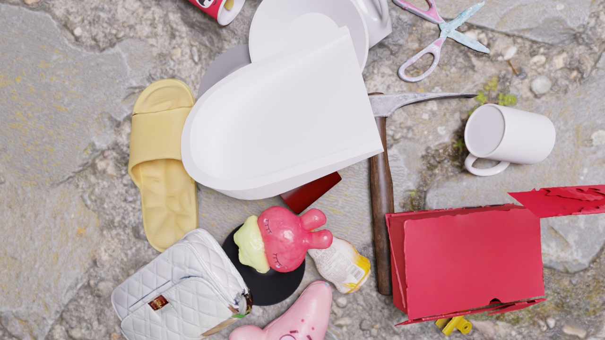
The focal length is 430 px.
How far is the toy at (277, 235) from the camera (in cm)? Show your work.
Edges: (233, 239), (332, 239)
Real size across the line of sight: about 13.5 cm
Size in pixels = 332 - 233 = 99 px
Distance from the camera = focal length * real size / size in pixels = 430 * 13.5 / 99 = 58.6 cm
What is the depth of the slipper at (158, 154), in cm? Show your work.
Edges: (159, 79), (165, 250)
Real size across the line of sight: about 25.1 cm
Size in pixels = sqrt((165 - 159)^2 + (250 - 79)^2) = 171 px
Distance from the camera = focal length * real size / size in pixels = 430 * 25.1 / 171 = 63.1 cm
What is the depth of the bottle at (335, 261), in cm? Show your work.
Edges: (310, 249), (356, 291)
Real size across the line of sight: about 9.1 cm
Size in pixels = sqrt((356 - 310)^2 + (291 - 249)^2) = 62 px
Distance from the camera = focal length * real size / size in pixels = 430 * 9.1 / 62 = 63.1 cm
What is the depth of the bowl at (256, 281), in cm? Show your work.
Edges: (221, 244), (299, 285)
Real size across the line of sight: about 13.0 cm
Size in pixels = sqrt((299 - 221)^2 + (285 - 244)^2) = 88 px
Distance from the camera = focal length * real size / size in pixels = 430 * 13.0 / 88 = 63.5 cm
